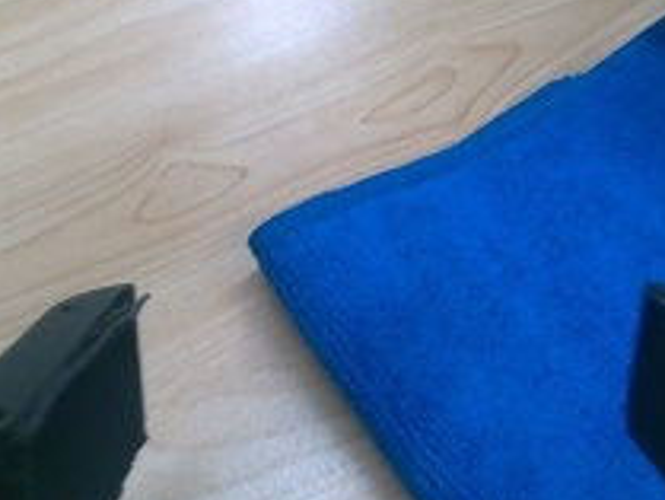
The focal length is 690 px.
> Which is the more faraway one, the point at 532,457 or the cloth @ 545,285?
That's the cloth @ 545,285.
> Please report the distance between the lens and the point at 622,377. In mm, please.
The point at 622,377 sits about 155 mm away.
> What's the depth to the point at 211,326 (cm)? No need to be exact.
Depth: 15 cm.
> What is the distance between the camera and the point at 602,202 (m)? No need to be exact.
The point at 602,202 sits about 0.18 m away.
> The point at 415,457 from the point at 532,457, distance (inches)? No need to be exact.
I get 1 in.
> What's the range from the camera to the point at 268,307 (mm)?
It's roughly 159 mm from the lens.
